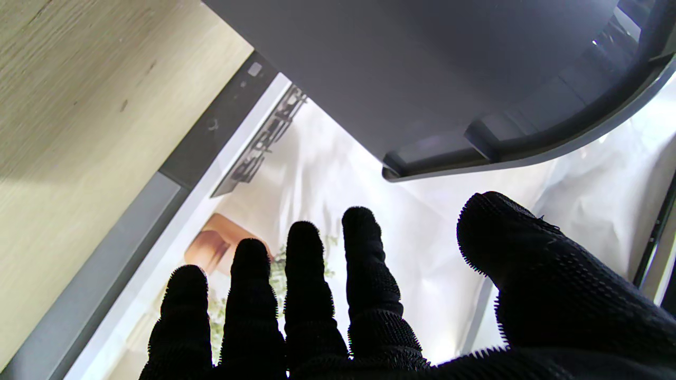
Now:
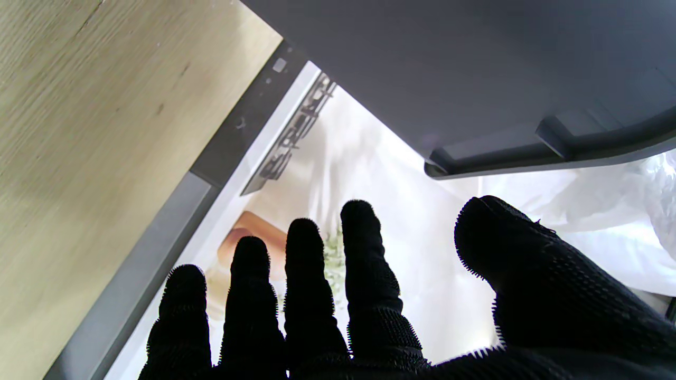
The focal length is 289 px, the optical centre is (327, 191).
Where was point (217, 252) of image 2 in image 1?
[184, 254]
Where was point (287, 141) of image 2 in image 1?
[260, 145]
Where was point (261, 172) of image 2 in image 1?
[233, 174]
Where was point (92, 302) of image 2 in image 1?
[48, 305]
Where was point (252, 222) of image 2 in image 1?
[221, 225]
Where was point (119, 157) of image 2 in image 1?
[78, 153]
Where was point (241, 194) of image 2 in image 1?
[211, 196]
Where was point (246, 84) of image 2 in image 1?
[220, 85]
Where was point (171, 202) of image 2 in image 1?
[138, 202]
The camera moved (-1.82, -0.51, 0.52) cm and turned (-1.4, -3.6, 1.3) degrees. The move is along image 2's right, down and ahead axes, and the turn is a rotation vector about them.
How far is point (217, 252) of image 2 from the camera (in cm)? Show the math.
Match in image 1: (184, 254)
Lens distortion: small
With the camera's turn undone = (184, 254) rotated by (1.4, 3.6, -1.3) degrees = (208, 248)
Disparity in x = 208 − 217 = -9 px, too small to triangulate
Depth by eye ≈ 52.4 cm
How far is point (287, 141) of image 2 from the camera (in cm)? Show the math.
Match in image 1: (260, 145)
Lens distortion: small
With the camera's turn undone = (260, 145) rotated by (1.4, 3.6, -1.3) degrees = (278, 140)
Disparity in x = 278 − 287 = -9 px, too small to triangulate
Depth by eye ≈ 55.4 cm
